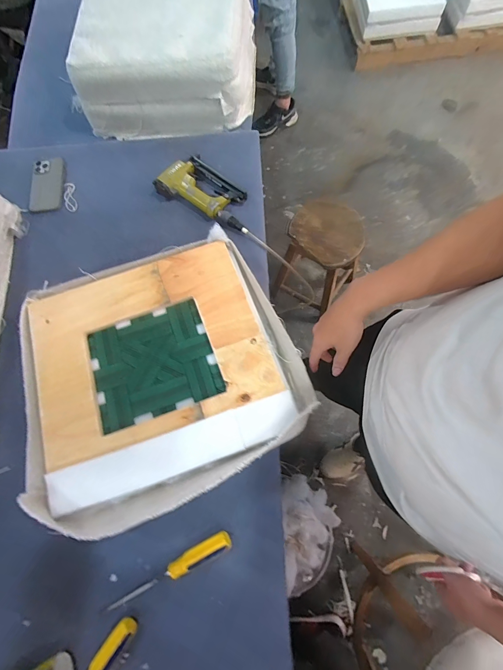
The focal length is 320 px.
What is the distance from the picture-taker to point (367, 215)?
175.1cm

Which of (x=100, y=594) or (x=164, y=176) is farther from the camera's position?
(x=164, y=176)

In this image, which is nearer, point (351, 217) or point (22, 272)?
point (22, 272)

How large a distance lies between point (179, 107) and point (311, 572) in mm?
1377

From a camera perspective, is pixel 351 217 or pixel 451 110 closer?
pixel 351 217

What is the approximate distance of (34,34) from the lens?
3.806 ft

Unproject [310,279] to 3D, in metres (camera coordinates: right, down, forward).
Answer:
(0.310, -0.294, 1.666)

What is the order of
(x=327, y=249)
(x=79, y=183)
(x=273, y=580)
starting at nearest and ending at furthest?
(x=273, y=580)
(x=79, y=183)
(x=327, y=249)

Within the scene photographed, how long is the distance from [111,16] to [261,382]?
3.428 feet

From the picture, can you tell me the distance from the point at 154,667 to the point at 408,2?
10.209ft

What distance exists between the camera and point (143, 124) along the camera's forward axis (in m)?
0.921

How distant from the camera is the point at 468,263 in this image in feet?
1.290

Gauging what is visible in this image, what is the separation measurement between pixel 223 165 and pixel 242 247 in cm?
24.8

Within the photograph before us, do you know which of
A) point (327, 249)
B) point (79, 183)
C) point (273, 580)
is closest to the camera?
point (273, 580)

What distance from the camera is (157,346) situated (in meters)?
0.631

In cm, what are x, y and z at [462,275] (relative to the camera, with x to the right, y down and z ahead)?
(26.9, -7.6, 40.5)

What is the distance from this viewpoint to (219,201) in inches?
30.42

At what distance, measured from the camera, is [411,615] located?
74.3 cm

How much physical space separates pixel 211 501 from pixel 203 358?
0.878ft

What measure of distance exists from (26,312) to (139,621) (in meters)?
0.613

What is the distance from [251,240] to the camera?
2.517 ft

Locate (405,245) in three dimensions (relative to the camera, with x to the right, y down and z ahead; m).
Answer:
(0.822, -0.480, 1.697)

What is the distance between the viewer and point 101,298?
647 millimetres
